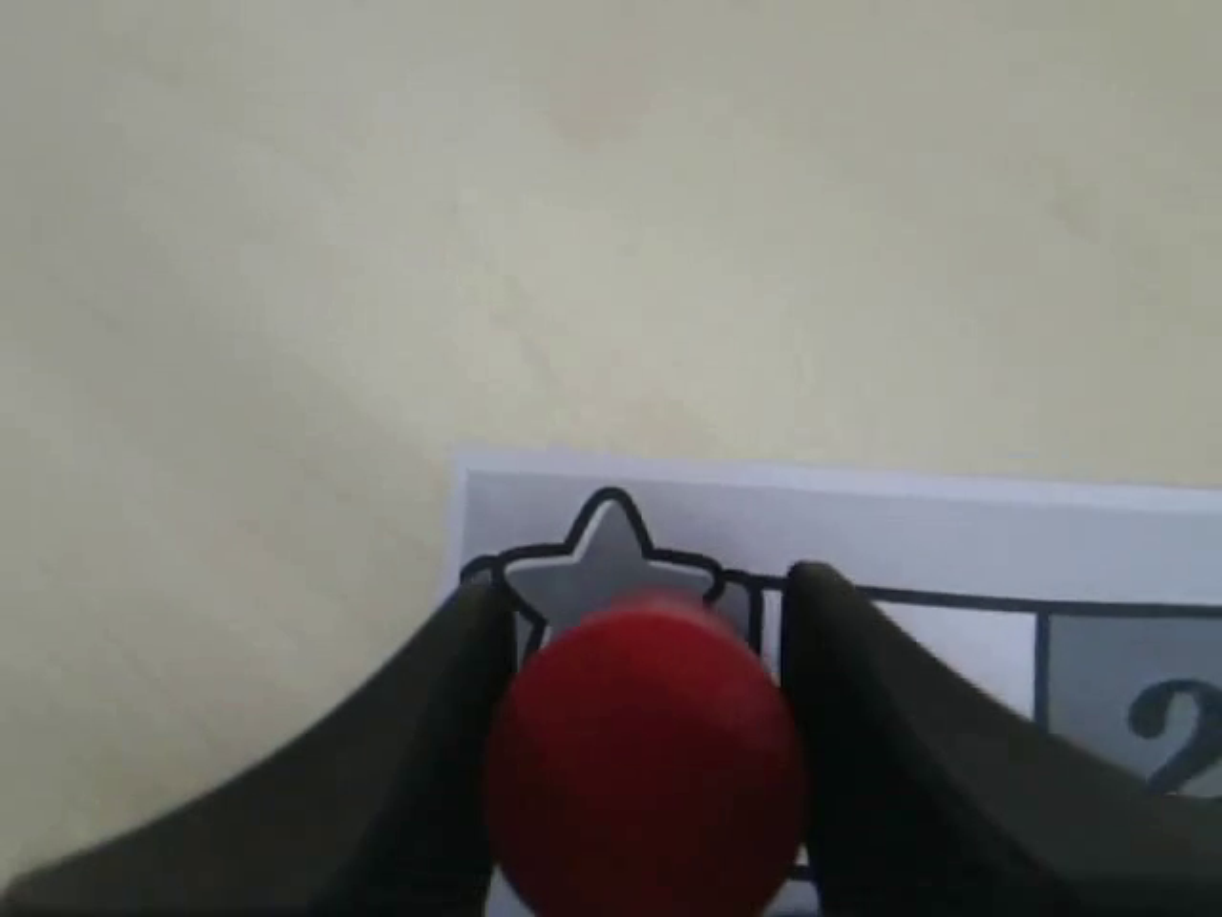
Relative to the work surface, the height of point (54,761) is 0.0 centimetres.
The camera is 16.8 centimetres above the work surface.
